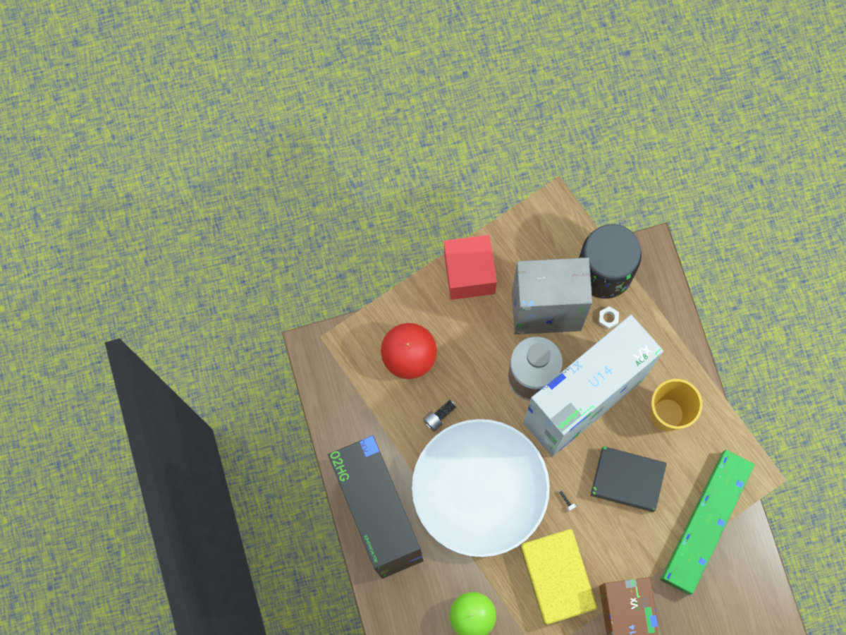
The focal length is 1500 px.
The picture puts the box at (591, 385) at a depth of 6.1 ft.
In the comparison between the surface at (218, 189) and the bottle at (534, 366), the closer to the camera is the bottle at (534, 366).
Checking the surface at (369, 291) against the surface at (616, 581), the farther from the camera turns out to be the surface at (369, 291).
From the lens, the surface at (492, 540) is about 6.6 ft away.
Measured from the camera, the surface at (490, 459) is 6.7 ft away.
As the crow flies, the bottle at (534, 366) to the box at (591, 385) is 0.3 ft.
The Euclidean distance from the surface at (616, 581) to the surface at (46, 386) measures 4.0 ft.
